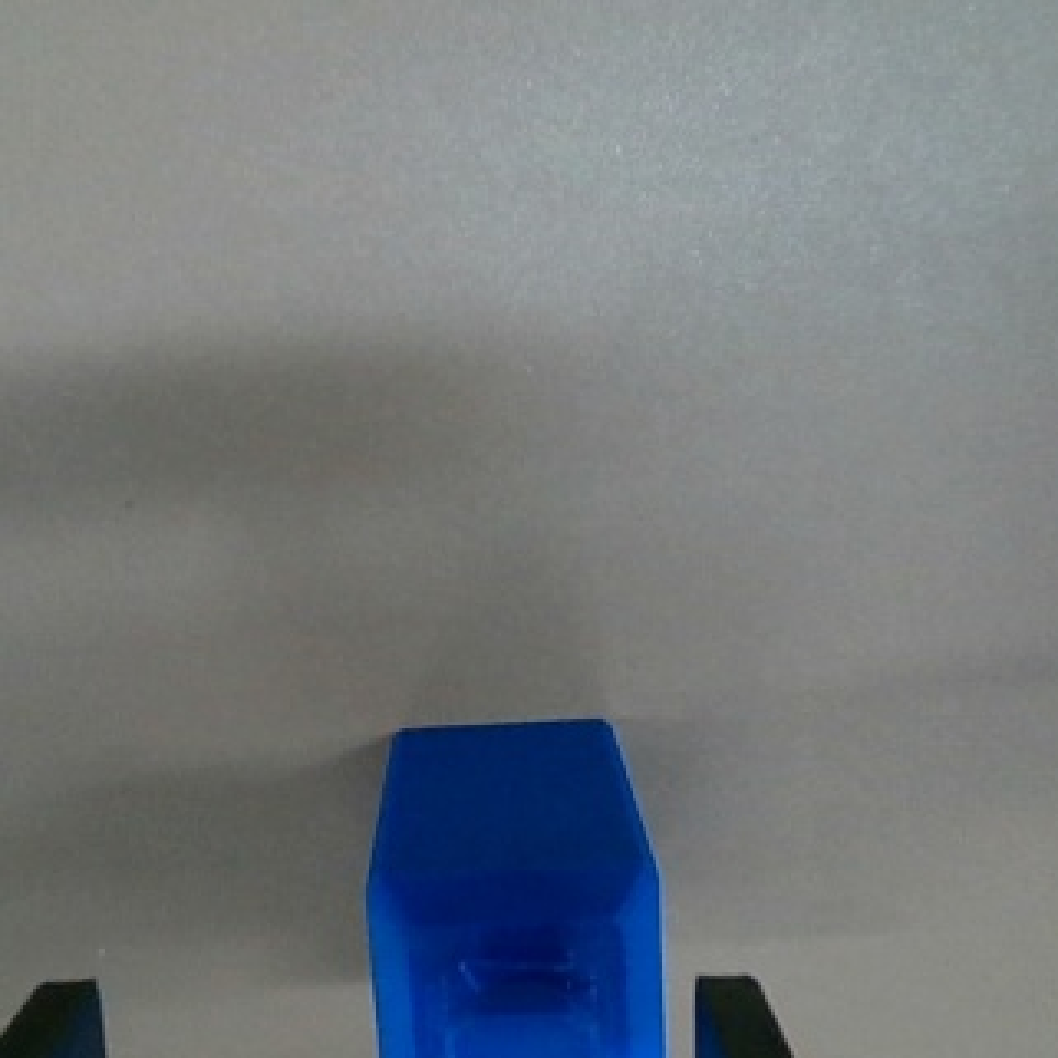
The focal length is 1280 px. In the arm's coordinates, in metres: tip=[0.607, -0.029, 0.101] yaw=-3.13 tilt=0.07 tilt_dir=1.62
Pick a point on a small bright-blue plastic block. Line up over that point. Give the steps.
Small bright-blue plastic block: at (515, 868)
Spot straight below the gripper: (429, 824)
Gap right in the image ≈ 0.014 m
Gap up in the image ≈ -0.003 m
Image right, in the arm's axes = (cos(yaw), sin(yaw)) = (cos(-3.13), sin(-3.13)) = (-1.000, -0.012)
Image up, in the arm's axes = (-sin(yaw), cos(yaw)) = (0.012, -1.000)
Move = gap right × image right + gap up × image up = 0.014 × (-1.000, -0.012) + (-0.003) × (0.012, -1.000) = (-0.014, 0.003) m
New position = tip + move = (0.607, -0.029) + (-0.014, 0.003) = (0.593, -0.026) m
Length of the move = √((-0.014)² + 0.003²) = 0.014 m
Already lined up (within 0.02 m)? 0.014 < 0.02, so yes
